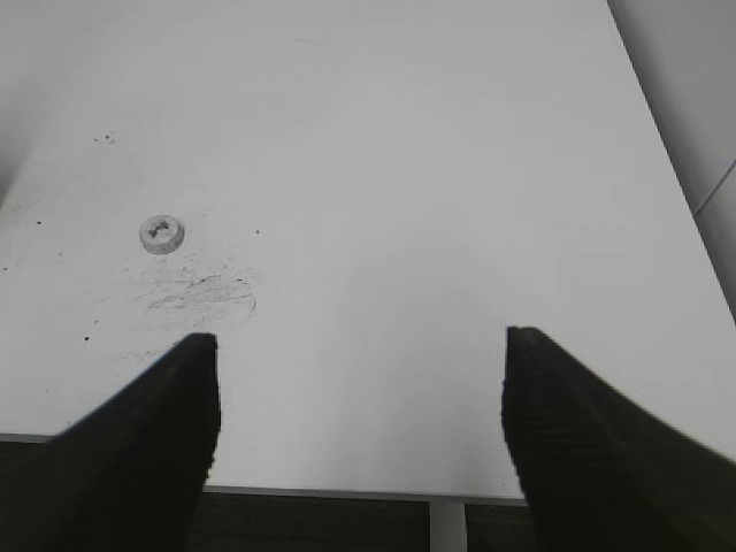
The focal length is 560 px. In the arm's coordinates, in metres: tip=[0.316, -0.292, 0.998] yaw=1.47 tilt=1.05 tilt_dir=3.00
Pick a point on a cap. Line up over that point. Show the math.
Cap: pixel (161, 234)
Spot straight below the gripper: (330, 550)
Gap right in the picture ≈ -0.130 m
Gap up in the picture ≈ 0.208 m
Picture right, in the arm's axes = (cos(yaw), sin(yaw)) = (cos(1.47), sin(1.47)) = (0.101, 0.995)
Picture up, in the arm's axes = (-sin(yaw), cos(yaw)) = (-0.995, 0.101)
Move = gap right · picture right + gap up · picture up = -0.130 · (0.101, 0.995) + 0.208 · (-0.995, 0.101) = (-0.220, -0.108) m
Goal = tip + move = (0.316, -0.292) + (-0.220, -0.108) = (0.096, -0.400) m
Distance to move = √((-0.220)² + (-0.108)²) = 0.245 m
Lined up already (within 0.02 m)? 0.245 ≥ 0.02, so no
